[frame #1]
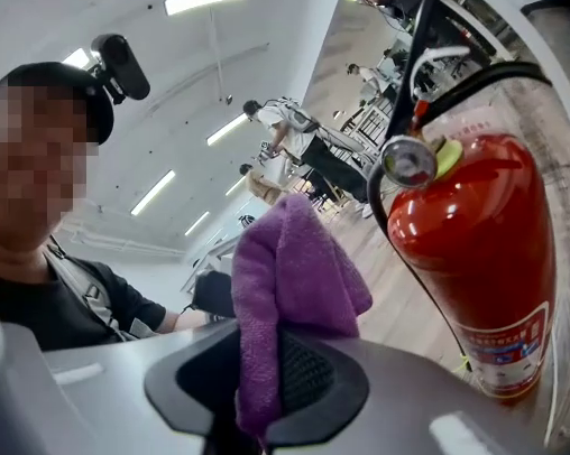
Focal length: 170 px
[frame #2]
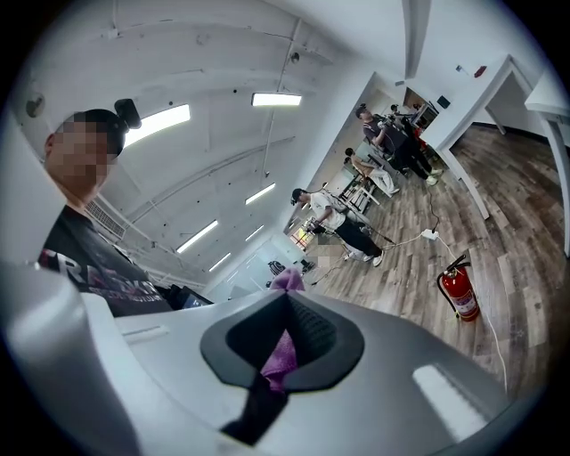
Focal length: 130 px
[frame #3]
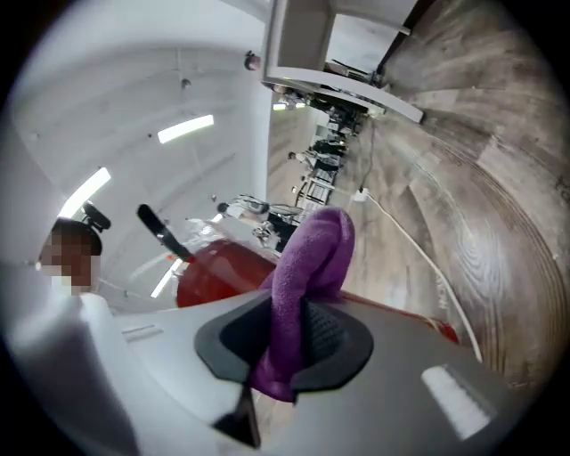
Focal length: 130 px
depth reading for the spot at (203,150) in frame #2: 2.08 meters
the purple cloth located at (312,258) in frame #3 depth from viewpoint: 0.09 meters
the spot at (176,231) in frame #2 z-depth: 3.06 meters
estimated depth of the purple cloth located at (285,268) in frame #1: 0.10 meters
